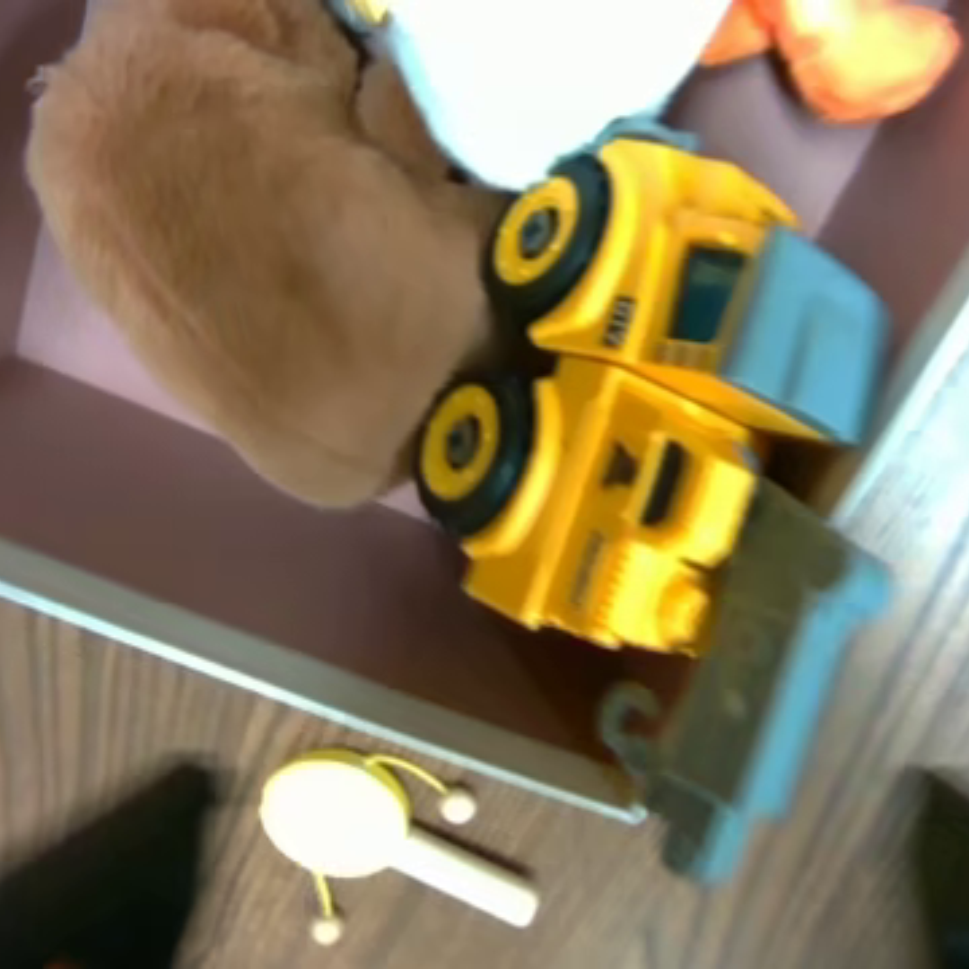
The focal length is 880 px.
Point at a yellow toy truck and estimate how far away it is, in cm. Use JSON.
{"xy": [701, 324], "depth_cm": 14.2}
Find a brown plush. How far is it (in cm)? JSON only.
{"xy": [270, 232], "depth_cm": 15.8}
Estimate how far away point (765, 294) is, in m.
0.136
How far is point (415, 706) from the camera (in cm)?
20.5
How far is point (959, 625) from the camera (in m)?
0.277
